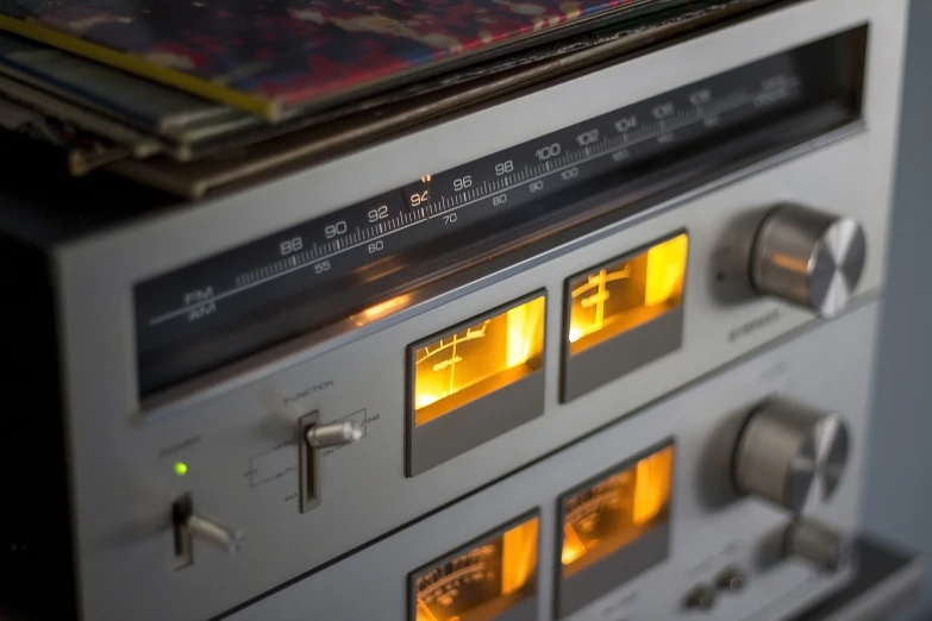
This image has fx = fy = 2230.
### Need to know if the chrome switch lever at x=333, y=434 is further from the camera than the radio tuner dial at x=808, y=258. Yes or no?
No

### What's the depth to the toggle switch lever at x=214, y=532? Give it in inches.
I'd say 25.4 in.

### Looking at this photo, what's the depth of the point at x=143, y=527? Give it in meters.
It's 0.643 m away.

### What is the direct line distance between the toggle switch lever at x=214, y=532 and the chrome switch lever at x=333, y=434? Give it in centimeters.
~4.7 cm

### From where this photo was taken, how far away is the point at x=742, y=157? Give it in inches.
31.6 in, roughly.

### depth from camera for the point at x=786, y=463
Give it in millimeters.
Roughly 837 mm from the viewpoint.

